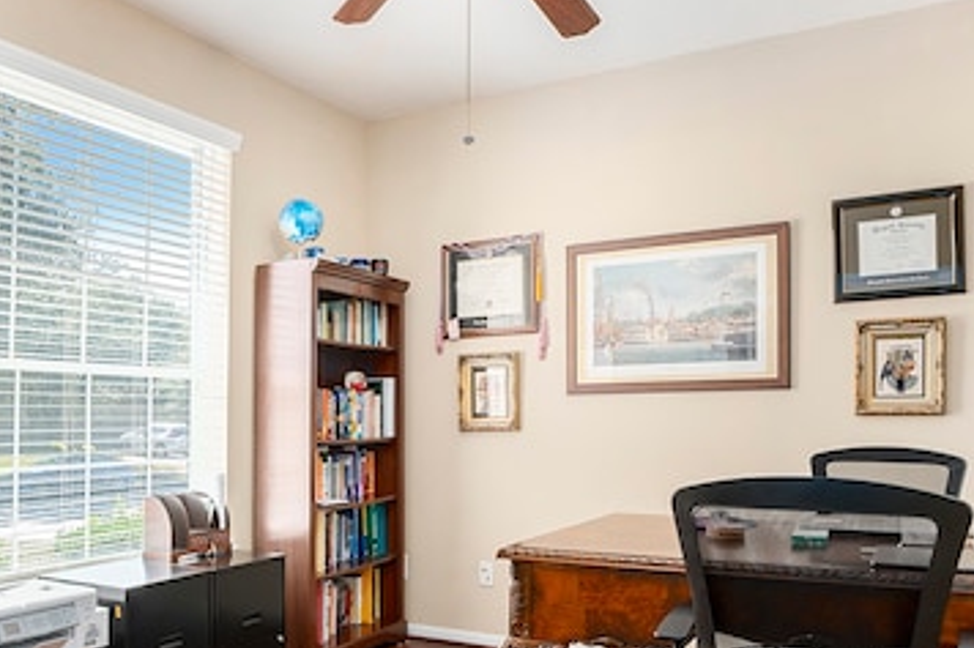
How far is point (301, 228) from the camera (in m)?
3.889
